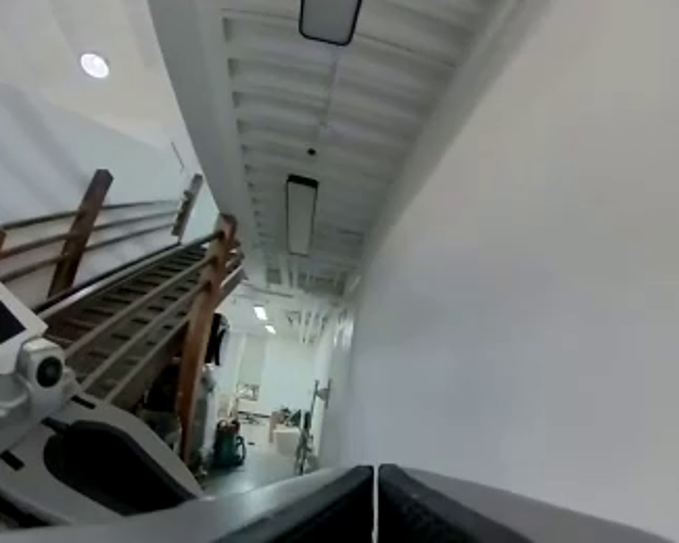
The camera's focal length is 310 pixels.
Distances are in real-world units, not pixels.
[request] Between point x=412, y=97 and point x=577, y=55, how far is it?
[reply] 3.9 feet
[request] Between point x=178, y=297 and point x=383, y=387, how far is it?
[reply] 5.1 feet
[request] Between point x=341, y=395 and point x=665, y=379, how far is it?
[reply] 8.1 feet
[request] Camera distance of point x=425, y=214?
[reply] 4.4 feet
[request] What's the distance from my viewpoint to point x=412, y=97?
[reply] 5.2 feet
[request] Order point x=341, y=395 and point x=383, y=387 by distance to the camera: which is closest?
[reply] Point x=383, y=387
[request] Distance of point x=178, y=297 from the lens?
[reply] 6.9 feet
